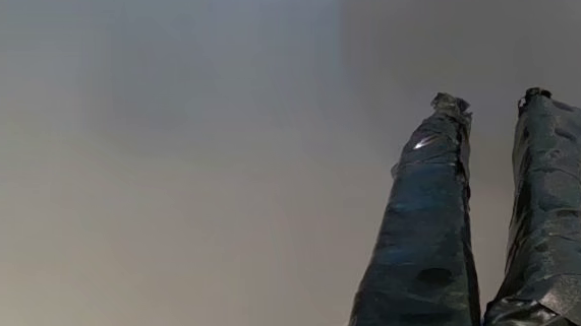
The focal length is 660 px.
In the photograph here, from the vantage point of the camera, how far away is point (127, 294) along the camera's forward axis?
31.6cm

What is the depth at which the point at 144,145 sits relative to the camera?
0.242 meters

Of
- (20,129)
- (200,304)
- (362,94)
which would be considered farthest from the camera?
(200,304)

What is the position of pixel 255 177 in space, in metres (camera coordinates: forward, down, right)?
(0.242, 0.005, -0.011)

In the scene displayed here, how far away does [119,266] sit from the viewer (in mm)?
302

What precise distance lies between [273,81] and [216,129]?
31 millimetres

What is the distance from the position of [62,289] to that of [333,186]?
6.17 inches

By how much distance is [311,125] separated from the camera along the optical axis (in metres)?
0.219

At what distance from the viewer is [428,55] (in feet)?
0.625

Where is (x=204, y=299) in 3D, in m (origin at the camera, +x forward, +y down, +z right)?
(0.307, 0.062, -0.037)

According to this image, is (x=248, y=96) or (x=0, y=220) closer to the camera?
(x=248, y=96)

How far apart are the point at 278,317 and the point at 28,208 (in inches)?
4.47

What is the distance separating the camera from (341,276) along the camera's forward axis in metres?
0.276

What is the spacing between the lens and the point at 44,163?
0.260 m

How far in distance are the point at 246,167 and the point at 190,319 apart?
115 mm

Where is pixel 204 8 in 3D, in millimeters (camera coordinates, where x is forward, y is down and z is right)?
(197, -44, -24)

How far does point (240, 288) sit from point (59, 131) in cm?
10.1

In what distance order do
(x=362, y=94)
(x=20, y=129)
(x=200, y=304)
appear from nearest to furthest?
(x=362, y=94) < (x=20, y=129) < (x=200, y=304)

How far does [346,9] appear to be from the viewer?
18.6 centimetres

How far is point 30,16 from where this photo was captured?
21.3cm

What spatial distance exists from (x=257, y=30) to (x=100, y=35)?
4.9cm

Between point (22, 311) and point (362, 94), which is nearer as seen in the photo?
point (362, 94)

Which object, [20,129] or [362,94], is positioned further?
[20,129]
